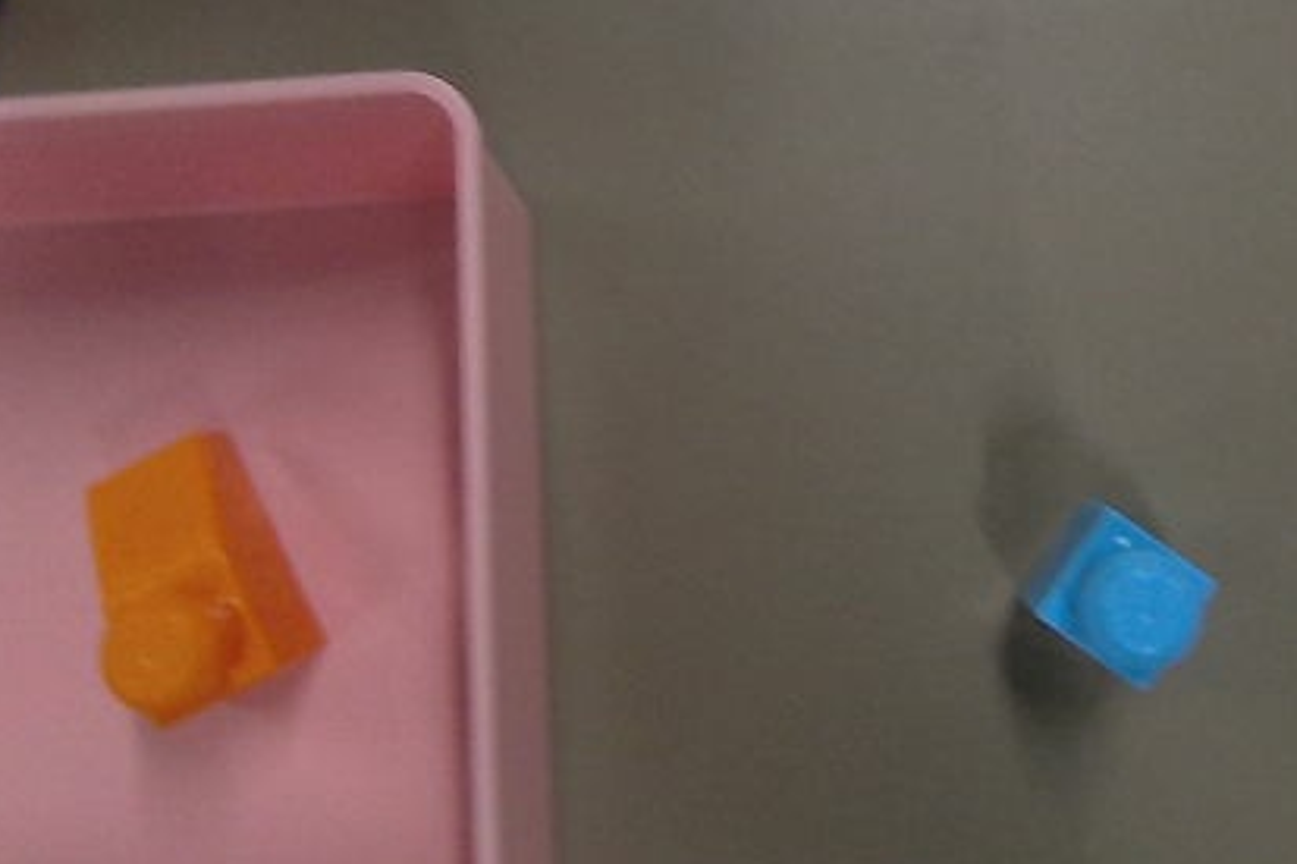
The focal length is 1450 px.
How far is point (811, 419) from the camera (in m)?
0.39
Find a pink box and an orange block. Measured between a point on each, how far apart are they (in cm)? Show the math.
Pink box: pixel (70, 281), depth ≈ 38.7 cm
Orange block: pixel (205, 601), depth ≈ 32.7 cm
Difference across the image ≈ 9.4 cm
Depth difference = 38.7 − 32.7 = 6.0 cm
Straight-line distance = √(difference across the image² + depth difference²) = √(9.4² + 6.0²) = 11.2 cm
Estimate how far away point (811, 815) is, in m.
0.38
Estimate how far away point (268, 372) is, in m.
0.39
